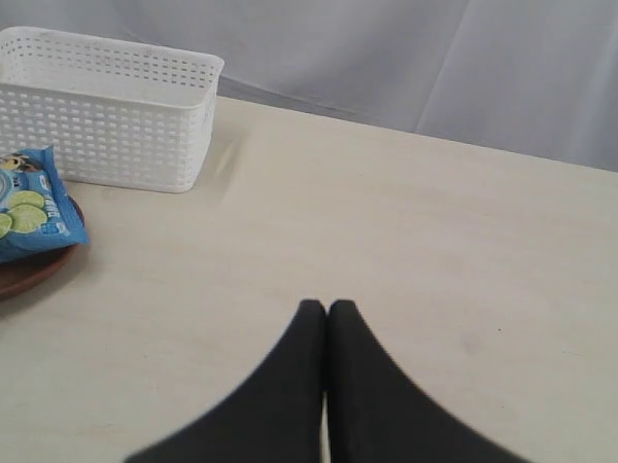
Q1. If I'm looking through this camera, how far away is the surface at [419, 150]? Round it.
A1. 62cm.

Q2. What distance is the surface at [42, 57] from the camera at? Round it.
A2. 53cm.

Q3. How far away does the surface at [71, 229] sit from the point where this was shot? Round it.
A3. 35cm.

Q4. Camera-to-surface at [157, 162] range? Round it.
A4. 44cm.

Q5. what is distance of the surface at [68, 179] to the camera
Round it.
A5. 46cm.

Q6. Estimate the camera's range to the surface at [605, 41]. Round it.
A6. 80cm.

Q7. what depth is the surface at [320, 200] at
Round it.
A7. 50cm.

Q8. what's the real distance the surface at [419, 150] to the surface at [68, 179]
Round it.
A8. 39cm.

